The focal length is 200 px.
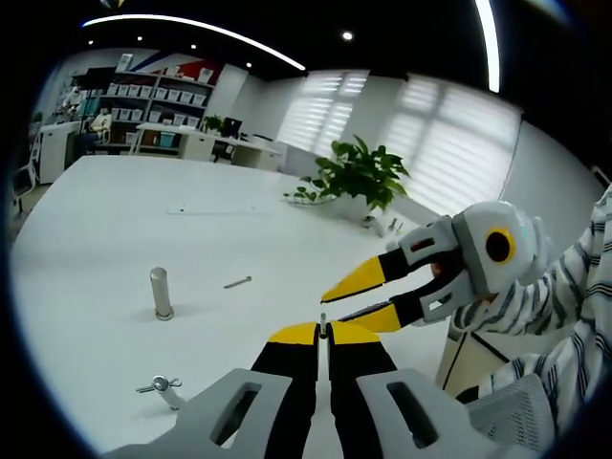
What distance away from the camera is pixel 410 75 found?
2053mm

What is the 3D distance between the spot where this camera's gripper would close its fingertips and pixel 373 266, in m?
0.055

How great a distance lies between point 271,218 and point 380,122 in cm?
263.9

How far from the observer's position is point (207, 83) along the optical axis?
3.230 meters

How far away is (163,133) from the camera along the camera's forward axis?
9.941 ft

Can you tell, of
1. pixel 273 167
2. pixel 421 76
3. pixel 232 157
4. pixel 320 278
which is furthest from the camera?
pixel 232 157

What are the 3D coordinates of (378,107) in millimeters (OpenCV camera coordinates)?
(858, -1856, 2467)

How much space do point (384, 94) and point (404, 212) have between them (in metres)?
1.815

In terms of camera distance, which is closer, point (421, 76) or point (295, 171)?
point (295, 171)

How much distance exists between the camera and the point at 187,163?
29.37 inches

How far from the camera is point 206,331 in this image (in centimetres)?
19.1

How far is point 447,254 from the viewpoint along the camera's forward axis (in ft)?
0.485

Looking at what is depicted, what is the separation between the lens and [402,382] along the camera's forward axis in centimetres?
5.1

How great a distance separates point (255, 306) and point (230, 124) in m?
3.690

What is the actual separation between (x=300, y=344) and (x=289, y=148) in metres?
1.423

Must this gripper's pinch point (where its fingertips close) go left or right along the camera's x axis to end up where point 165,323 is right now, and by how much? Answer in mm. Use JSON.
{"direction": "left", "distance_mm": 182}

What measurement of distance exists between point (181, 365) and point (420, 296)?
23.2 cm

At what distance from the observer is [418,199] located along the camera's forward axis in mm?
2215

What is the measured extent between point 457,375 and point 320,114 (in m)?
4.111

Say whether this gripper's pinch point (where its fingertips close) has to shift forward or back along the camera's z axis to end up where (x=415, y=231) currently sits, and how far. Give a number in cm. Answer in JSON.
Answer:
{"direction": "forward", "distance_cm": 3.3}

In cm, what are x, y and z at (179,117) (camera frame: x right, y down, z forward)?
(-317.5, -264.9, 318.9)

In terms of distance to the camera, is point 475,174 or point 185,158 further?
point 185,158

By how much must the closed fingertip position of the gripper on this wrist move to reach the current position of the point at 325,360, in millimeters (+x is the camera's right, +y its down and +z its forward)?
(4, 102, 108)

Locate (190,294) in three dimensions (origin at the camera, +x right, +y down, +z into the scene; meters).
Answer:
(-0.174, 0.081, 0.226)

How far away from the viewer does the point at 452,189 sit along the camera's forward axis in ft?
6.340

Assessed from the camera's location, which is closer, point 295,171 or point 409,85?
point 295,171

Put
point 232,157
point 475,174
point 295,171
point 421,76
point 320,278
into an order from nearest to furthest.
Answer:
point 320,278
point 295,171
point 475,174
point 421,76
point 232,157
